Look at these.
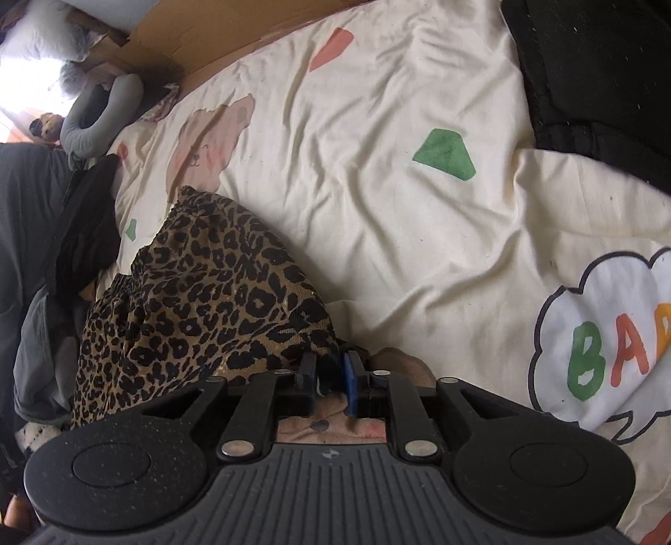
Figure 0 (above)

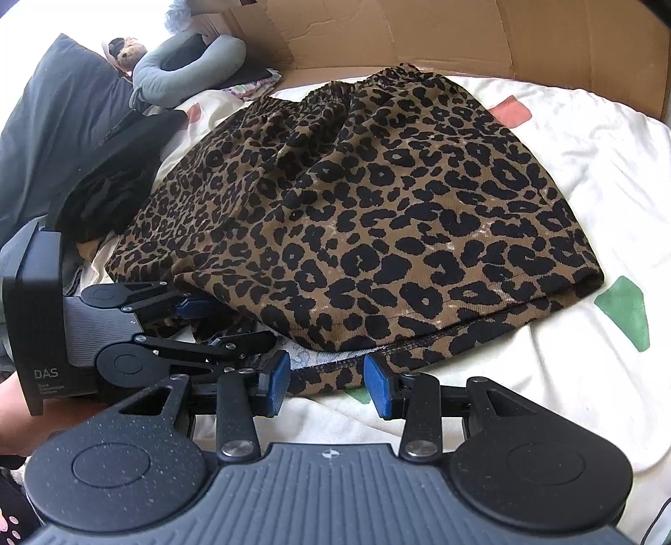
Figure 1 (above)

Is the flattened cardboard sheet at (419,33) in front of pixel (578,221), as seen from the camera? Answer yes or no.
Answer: No
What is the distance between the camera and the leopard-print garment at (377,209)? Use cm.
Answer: 24.3 centimetres
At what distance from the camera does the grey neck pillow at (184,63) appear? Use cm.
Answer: 54.2 centimetres
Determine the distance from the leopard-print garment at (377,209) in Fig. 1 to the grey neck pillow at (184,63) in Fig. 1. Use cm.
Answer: 67.5 centimetres
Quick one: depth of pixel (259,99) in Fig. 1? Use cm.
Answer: 43.6 centimetres
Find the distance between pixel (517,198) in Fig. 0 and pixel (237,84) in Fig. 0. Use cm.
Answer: 44.9 centimetres
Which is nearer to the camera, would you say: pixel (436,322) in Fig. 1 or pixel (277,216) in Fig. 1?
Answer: Pixel (436,322) in Fig. 1
